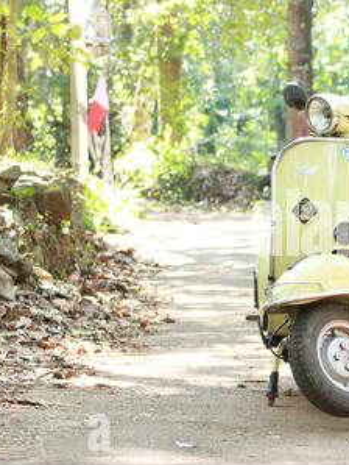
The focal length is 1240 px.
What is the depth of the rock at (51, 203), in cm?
885.2
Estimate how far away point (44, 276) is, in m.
7.89
